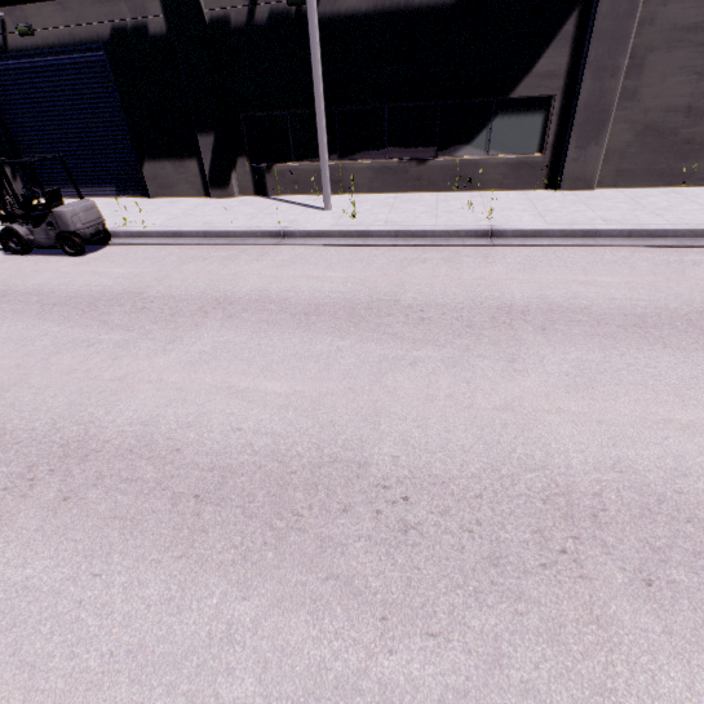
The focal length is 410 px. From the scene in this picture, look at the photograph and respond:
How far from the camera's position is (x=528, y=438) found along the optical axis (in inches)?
169

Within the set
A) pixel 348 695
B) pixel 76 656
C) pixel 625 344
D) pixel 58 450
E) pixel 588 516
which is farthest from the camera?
pixel 625 344

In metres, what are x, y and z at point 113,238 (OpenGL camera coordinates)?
(-6.60, 3.14, -11.28)

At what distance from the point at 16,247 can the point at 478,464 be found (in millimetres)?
12426

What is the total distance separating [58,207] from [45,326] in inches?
171

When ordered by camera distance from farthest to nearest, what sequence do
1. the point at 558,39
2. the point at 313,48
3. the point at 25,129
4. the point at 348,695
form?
the point at 25,129 > the point at 558,39 > the point at 313,48 > the point at 348,695

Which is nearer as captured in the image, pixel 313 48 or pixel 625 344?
pixel 625 344

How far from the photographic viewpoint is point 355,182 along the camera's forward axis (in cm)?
1321

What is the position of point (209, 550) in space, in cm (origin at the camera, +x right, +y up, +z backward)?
(-118, -165, -340)

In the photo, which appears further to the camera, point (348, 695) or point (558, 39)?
point (558, 39)

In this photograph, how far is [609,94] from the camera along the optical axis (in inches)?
424

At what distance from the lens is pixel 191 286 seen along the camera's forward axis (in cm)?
826

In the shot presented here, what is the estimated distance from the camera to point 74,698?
258 centimetres

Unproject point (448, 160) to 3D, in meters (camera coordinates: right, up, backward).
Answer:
(2.87, 5.71, -12.42)

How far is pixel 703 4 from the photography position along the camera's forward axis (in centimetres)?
977

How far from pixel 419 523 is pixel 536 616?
103 cm

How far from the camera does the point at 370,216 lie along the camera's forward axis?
11.0 metres

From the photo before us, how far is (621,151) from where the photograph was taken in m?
11.6

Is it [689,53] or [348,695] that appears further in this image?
[689,53]

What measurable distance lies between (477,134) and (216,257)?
8.28 metres

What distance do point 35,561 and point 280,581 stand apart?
2.10 meters

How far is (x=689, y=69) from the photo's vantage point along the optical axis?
410 inches

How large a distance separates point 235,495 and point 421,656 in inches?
80.4
